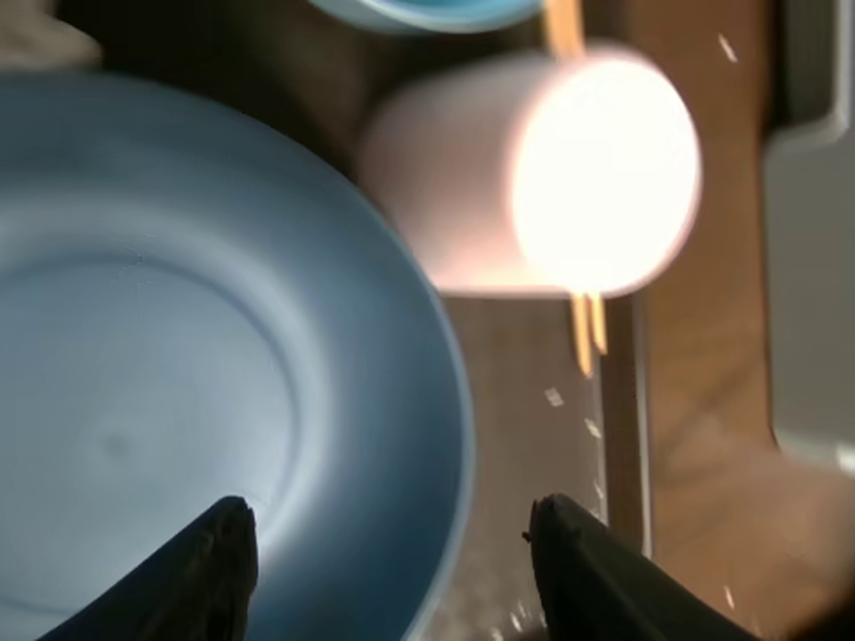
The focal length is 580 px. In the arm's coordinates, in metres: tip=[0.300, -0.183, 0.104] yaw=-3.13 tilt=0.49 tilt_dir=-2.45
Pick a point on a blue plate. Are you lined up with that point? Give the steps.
Blue plate: pixel (132, 337)
Where the gripper would land: (264, 379)
Gap right in the image ~ -0.039 m
Gap up in the image ~ 0.016 m
Image right, in the arm's axes = (cos(yaw), sin(yaw)) = (cos(-3.13), sin(-3.13)) = (-1.000, -0.012)
Image up, in the arm's axes = (-sin(yaw), cos(yaw)) = (0.012, -1.000)
Move = gap right * image right + gap up * image up = -0.039 * (-1.000, -0.012) + 0.016 * (0.012, -1.000) = (0.039, -0.016) m
New position = tip + move = (0.300, -0.183) + (0.039, -0.016) = (0.339, -0.199) m
Length of the move = sqrt(0.039**2 + (-0.016)**2) = 0.042 m
Lined up (within 0.02 m)? 0.042 >= 0.02, so no
